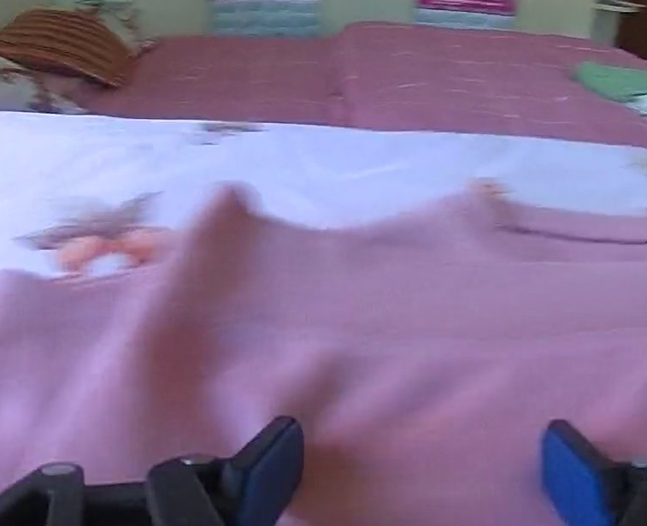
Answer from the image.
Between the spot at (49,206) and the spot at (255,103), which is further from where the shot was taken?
The spot at (255,103)
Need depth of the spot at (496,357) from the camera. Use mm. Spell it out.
One hundred eighty-four millimetres
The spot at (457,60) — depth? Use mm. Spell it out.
One thousand four hundred fourteen millimetres
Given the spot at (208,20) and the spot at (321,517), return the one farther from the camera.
The spot at (208,20)
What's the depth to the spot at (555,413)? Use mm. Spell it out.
One hundred sixty-one millimetres
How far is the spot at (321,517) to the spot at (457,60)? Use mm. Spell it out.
One thousand four hundred sixteen millimetres
